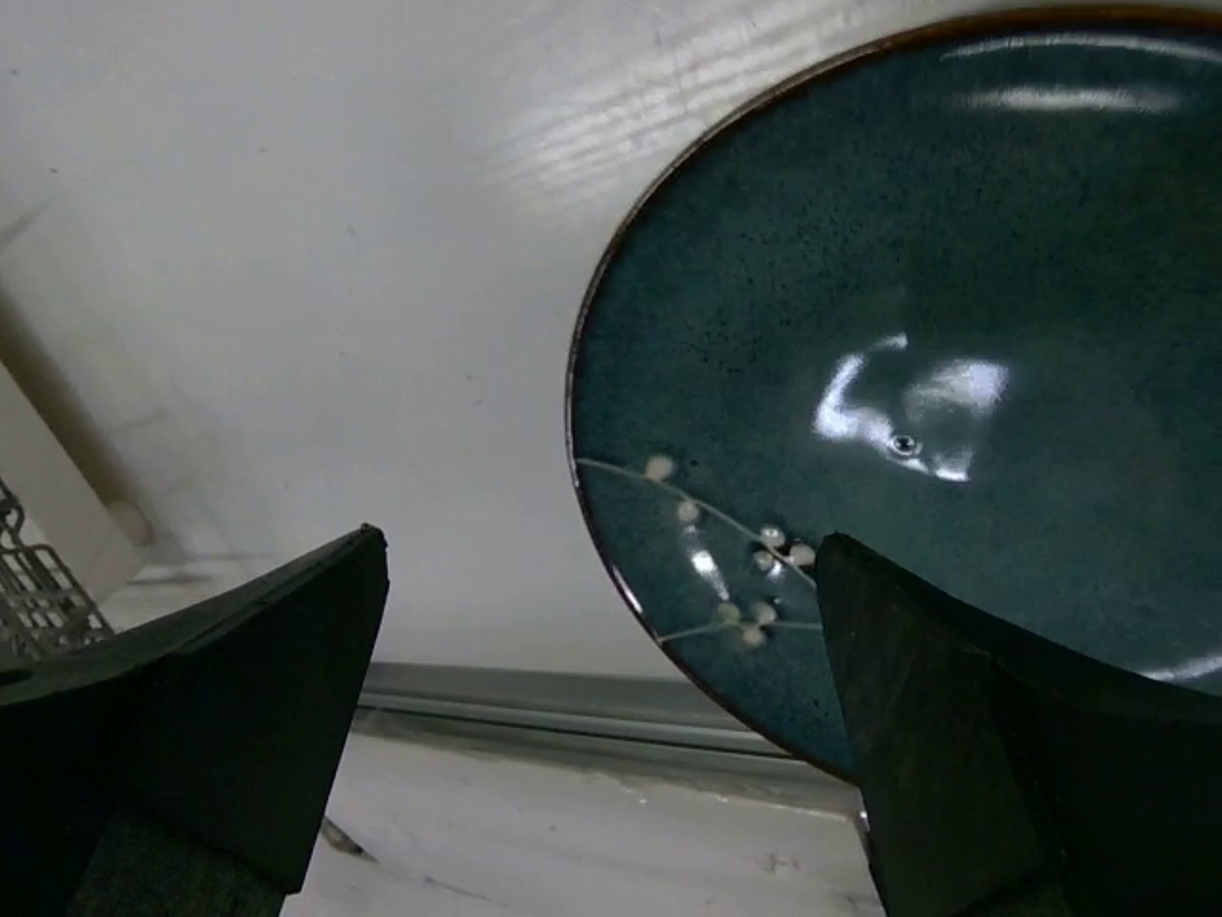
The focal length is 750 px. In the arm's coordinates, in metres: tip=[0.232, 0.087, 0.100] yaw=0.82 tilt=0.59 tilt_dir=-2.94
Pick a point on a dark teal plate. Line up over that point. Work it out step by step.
Dark teal plate: pixel (905, 314)
Going straight down, the gripper lands at: (738, 401)
Gap right in the image ≈ 0.039 m
Gap up in the image ≈ 0.032 m
Image right, in the arm's axes = (cos(yaw), sin(yaw)) = (cos(0.82), sin(0.82)) = (0.682, 0.731)
Image up, in the arm's axes = (-sin(yaw), cos(yaw)) = (-0.731, 0.682)
Move = gap right × image right + gap up × image up = 0.039 × (0.682, 0.731) + 0.032 × (-0.731, 0.682) = (0.003, 0.050) m
New position = tip + move = (0.232, 0.087) + (0.003, 0.050) = (0.235, 0.137) m
Distance to move = √(0.003² + 0.050²) = 0.050 m
Lined up to begin with (within 0.02 m)? 0.050 ≥ 0.02, so no
